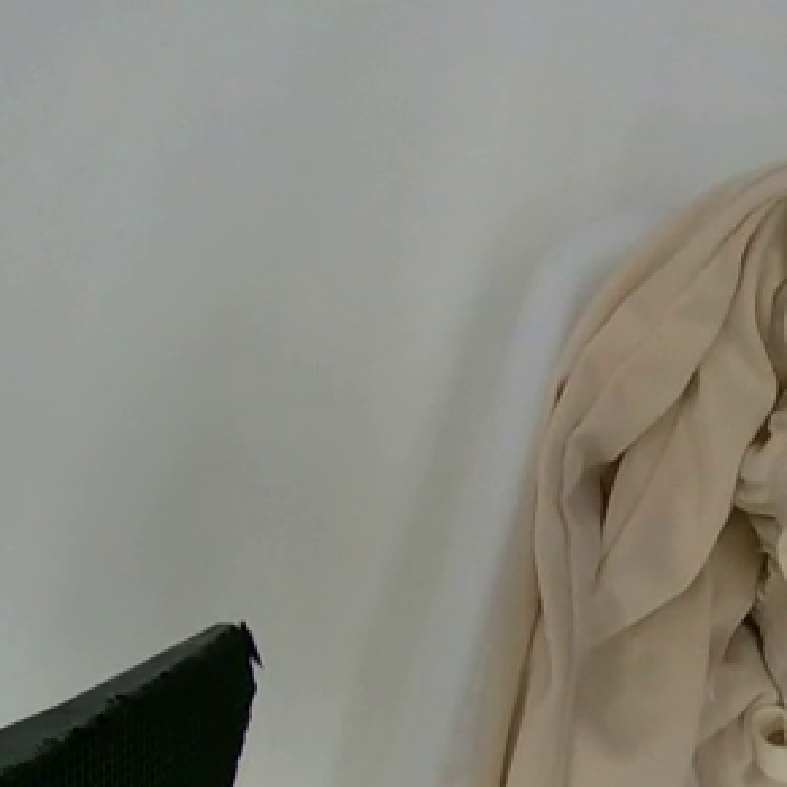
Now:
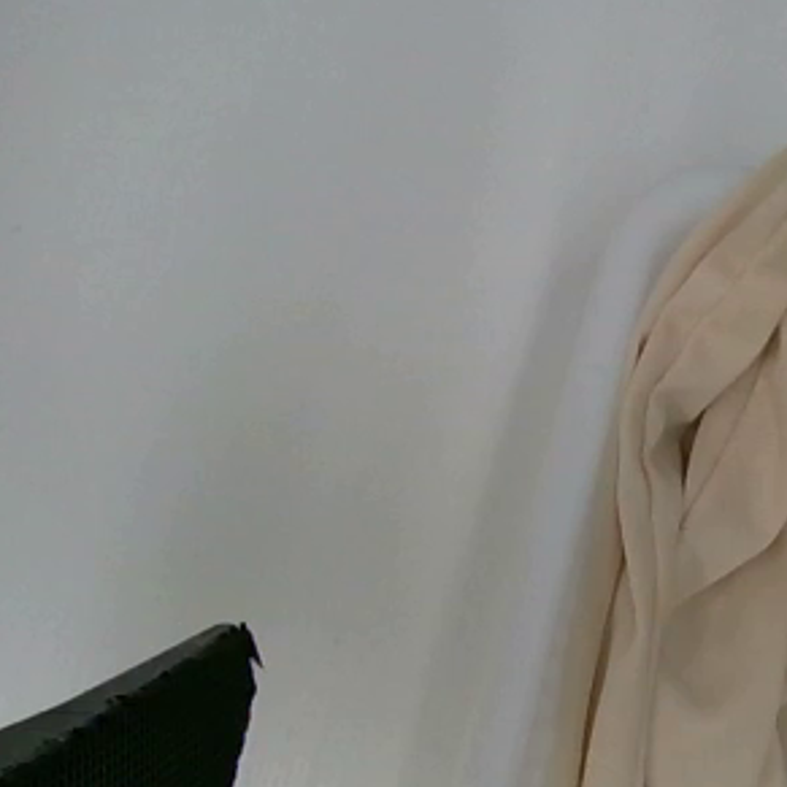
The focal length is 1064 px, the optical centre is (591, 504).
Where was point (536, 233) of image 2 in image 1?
[464, 257]
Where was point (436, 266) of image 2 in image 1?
[361, 289]
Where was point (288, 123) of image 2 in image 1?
[209, 138]
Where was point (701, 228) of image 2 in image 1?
[622, 271]
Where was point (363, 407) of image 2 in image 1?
[285, 433]
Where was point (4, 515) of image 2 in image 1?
out of view
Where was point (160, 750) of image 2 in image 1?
on the gripper
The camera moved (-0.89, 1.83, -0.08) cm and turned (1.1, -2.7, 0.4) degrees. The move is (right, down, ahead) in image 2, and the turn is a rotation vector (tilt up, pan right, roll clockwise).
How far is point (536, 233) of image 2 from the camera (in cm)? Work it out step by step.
In image 1: (464, 257)
Lens distortion: small
With the camera's turn undone = (464, 257) rotated by (-1.1, 2.7, -0.4) degrees = (513, 280)
Parallax in y = 280 - 233 = 47 px
Pixels from centre = 280 - 504 = -224 px
Depth = (focal length · move down - pixels from centre · move ahead) / parallax = (1064 · 1.83 - (-224) · (-0.08)) / 47 = (1947.12 - 17.92) / 47 = 1929.2 / 47 = 41.0 cm
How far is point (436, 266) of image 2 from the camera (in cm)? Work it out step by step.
In image 1: (361, 289)
Lens distortion: small
With the camera's turn undone = (361, 289) rotated by (-1.1, 2.7, -0.4) degrees = (412, 313)
Parallax in y = 313 - 266 = 47 px
Pixels from centre = 313 - 504 = -191 px
Depth = (focal length · move down - pixels from centre · move ahead) / parallax = (1064 · 1.83 - (-191) · (-0.08)) / 47 = (1947.12 - 15.28) / 47 = 1931.84 / 47 = 41.1 cm
